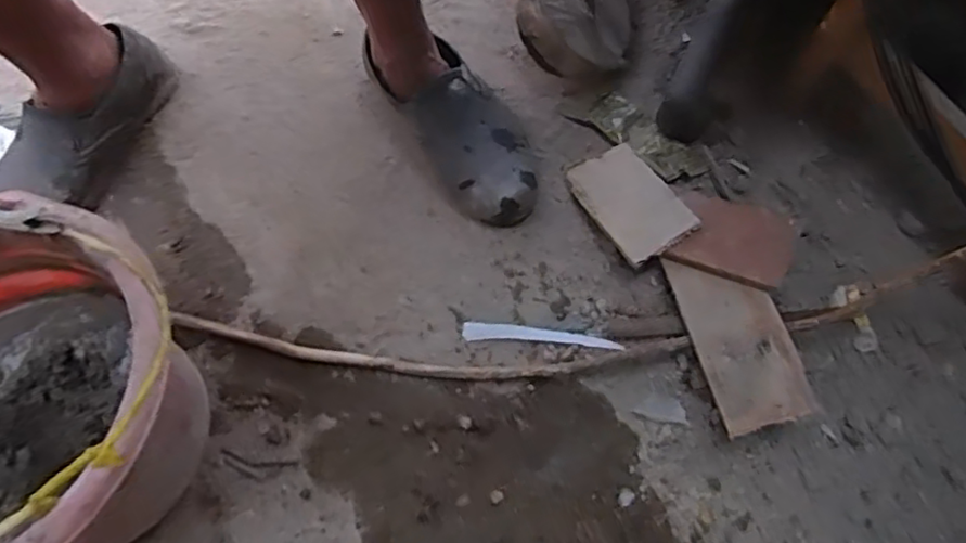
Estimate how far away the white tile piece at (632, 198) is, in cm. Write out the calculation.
Opposite edges: (582, 162), (660, 254)
Actual size ≈ 12.3 cm
Apparent size = √((660 - 582)² + (254 - 162)²) = 121 px
Focal length ≈ 700 px
Depth = focal length × actual size / apparent size = 700 × 12.3 / 121 = 71.2 cm
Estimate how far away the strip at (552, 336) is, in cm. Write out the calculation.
Opposite edges: (461, 336), (622, 345)
Actual size ≈ 15.5 cm
Apparent size = √((622 - 461)² + (345 - 336)²) = 161 px
Depth = focal length × actual size / apparent size = 700 × 15.5 / 161 = 67.4 cm
